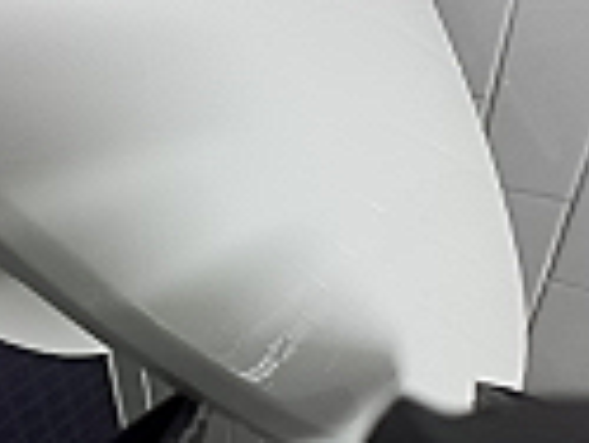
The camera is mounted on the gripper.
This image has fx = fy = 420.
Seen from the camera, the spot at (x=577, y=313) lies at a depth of 461 millimetres.
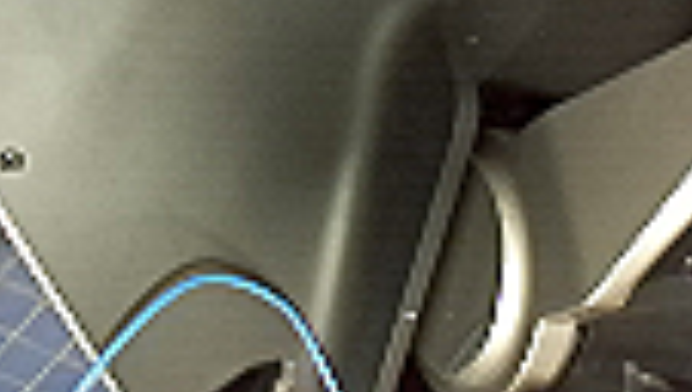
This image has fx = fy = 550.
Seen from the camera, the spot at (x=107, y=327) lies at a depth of 251 millimetres.
